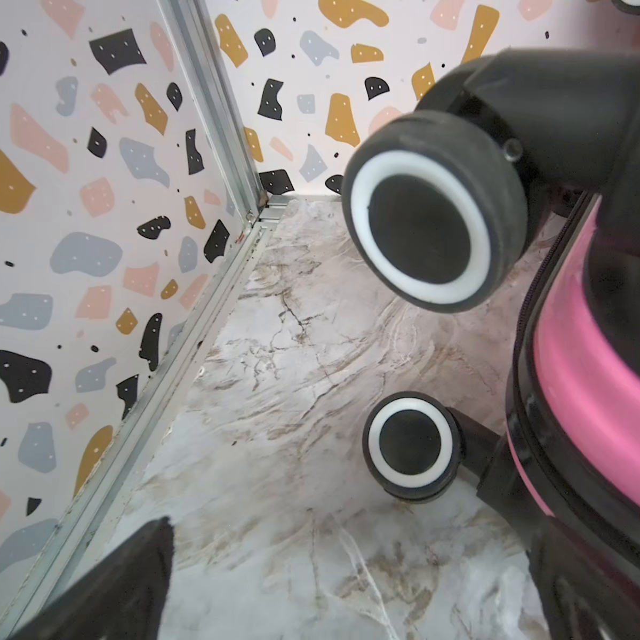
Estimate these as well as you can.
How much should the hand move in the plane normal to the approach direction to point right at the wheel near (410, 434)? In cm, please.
right: 3.2 centimetres, down: 5.5 centimetres
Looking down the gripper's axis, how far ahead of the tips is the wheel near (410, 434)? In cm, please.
9.5 centimetres
